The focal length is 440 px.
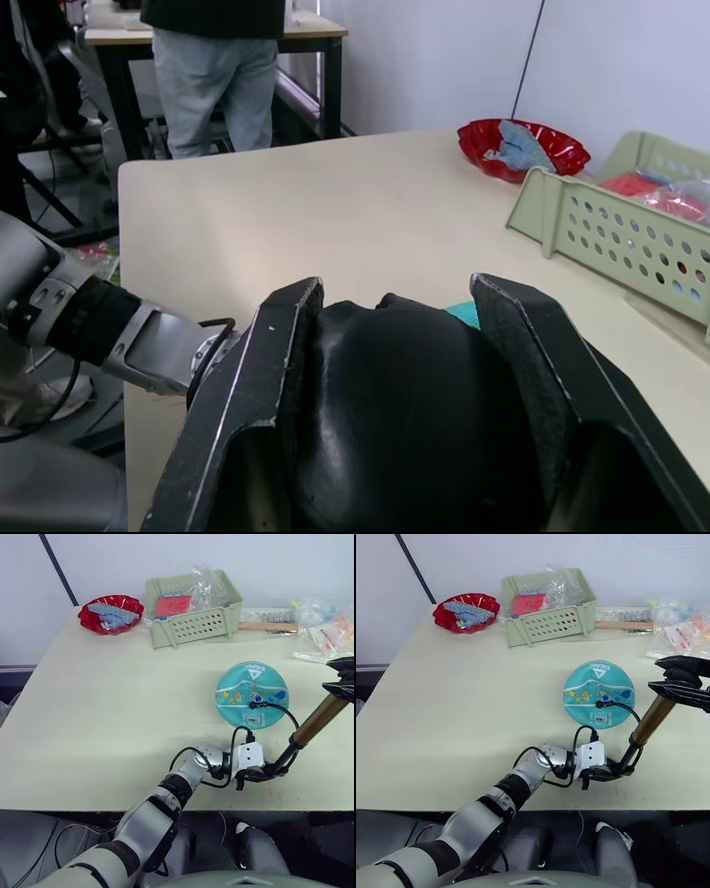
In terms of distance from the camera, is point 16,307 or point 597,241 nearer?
point 16,307

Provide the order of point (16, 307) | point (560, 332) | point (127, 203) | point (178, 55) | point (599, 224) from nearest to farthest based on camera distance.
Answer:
point (560, 332)
point (16, 307)
point (599, 224)
point (127, 203)
point (178, 55)

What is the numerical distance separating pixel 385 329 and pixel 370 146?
79.1cm

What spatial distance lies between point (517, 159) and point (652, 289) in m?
0.324

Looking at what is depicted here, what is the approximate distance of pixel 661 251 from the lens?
17.74 inches

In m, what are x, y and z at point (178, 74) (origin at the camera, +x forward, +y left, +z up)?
(1.128, 0.472, 0.490)

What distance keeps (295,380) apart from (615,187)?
0.653 metres

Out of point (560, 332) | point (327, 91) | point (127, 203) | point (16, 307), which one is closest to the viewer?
point (560, 332)

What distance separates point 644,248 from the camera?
0.465 meters

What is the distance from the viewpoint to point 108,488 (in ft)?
1.547

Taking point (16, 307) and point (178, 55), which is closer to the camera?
point (16, 307)

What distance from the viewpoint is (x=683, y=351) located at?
1.460ft

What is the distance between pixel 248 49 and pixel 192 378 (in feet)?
3.497

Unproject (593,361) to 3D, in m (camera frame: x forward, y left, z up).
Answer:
(0.064, -0.035, -0.015)

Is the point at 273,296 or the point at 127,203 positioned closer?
the point at 273,296

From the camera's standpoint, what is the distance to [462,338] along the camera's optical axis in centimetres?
8.1

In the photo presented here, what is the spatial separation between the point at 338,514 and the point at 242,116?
1.342m

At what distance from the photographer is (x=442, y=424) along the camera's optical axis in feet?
0.222

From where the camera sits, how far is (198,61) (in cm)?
110.6

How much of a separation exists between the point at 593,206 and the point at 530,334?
49.6 centimetres

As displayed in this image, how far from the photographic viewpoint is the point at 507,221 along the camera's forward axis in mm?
607

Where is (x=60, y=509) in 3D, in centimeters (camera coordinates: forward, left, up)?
(42.4, 29.8, -25.2)

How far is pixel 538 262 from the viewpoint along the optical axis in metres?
0.560
